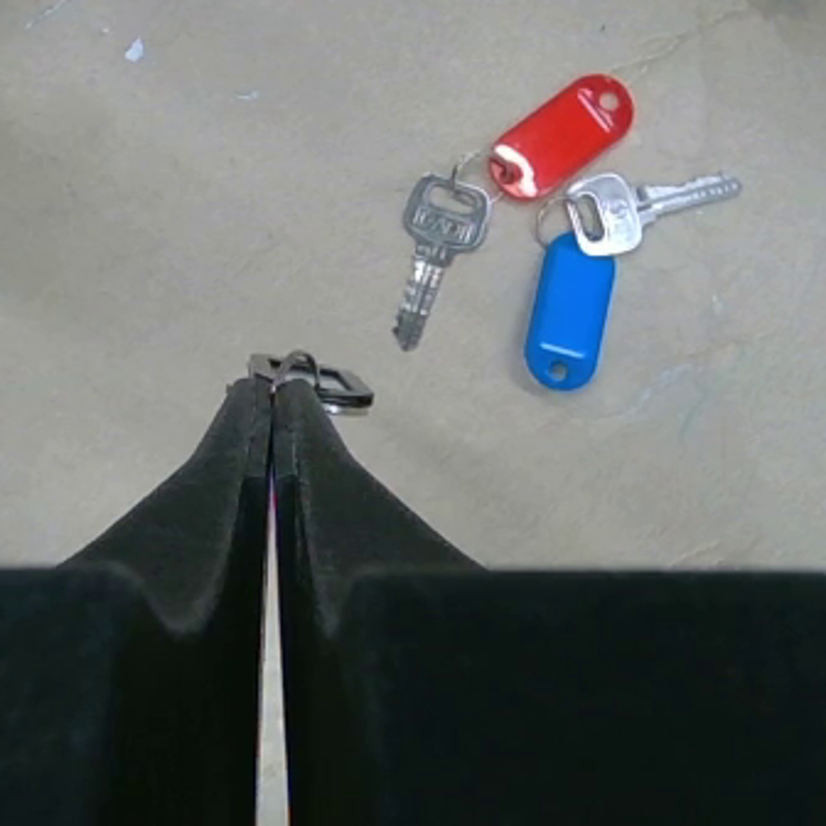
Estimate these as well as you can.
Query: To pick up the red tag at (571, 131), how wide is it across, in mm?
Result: 21
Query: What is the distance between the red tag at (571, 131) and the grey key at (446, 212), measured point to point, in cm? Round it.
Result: 4
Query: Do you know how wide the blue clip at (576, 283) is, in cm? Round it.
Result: 2
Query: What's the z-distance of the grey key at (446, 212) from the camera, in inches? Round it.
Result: 11
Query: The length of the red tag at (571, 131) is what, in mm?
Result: 48
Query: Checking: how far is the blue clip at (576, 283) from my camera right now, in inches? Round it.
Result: 11
